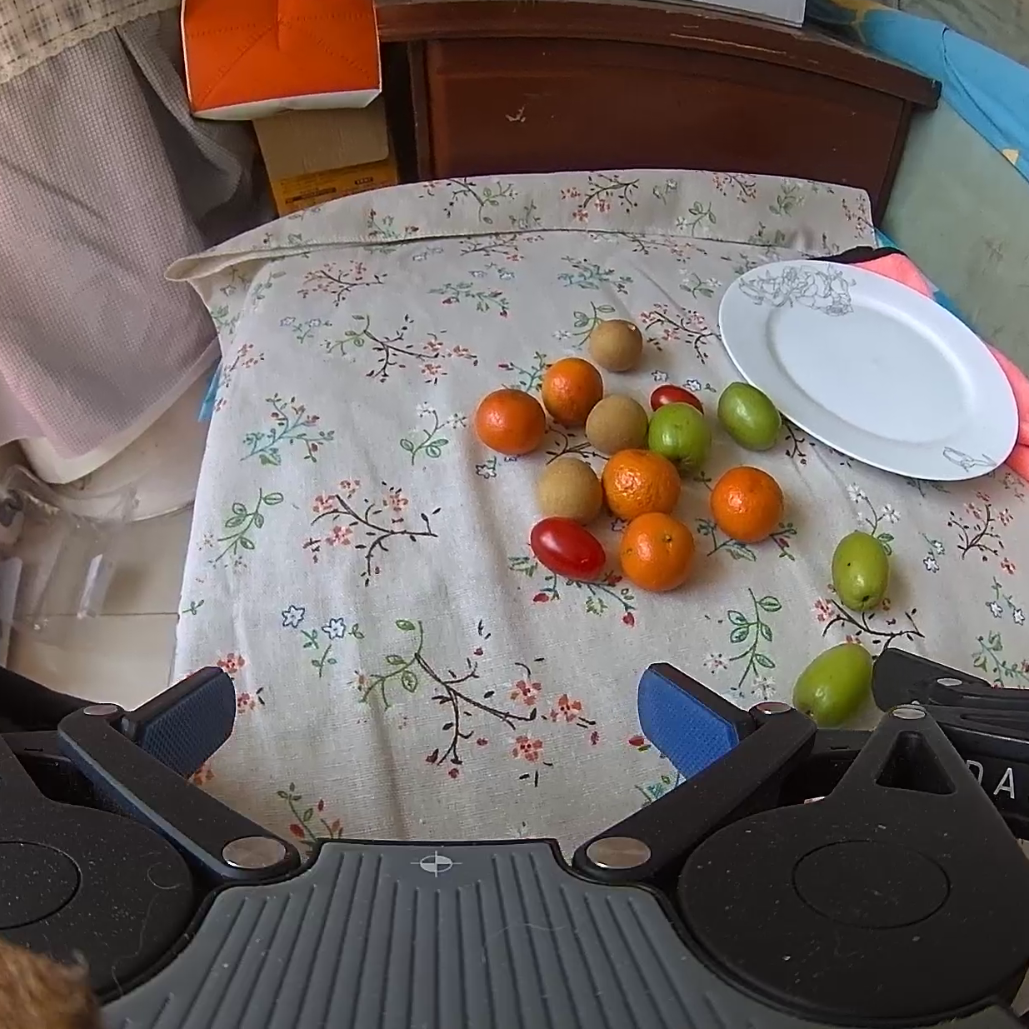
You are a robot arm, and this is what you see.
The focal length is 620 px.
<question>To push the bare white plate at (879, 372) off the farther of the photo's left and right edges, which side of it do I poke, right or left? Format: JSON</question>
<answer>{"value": "right"}</answer>
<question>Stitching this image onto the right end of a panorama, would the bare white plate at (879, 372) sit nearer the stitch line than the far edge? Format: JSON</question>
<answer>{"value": "no"}</answer>
